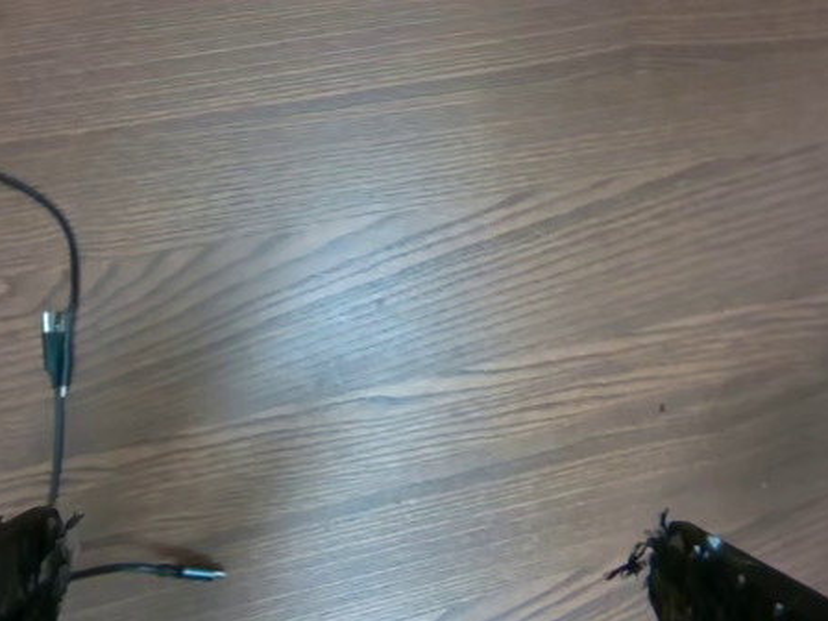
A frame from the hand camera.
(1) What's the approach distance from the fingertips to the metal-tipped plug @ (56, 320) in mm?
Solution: Approx. 282 mm
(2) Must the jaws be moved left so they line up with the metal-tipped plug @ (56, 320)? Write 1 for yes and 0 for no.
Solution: 1
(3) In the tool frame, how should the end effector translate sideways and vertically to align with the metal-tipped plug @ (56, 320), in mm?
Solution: Left: 203 mm, then down: 91 mm
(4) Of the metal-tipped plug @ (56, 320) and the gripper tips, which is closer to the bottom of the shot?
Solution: The gripper tips
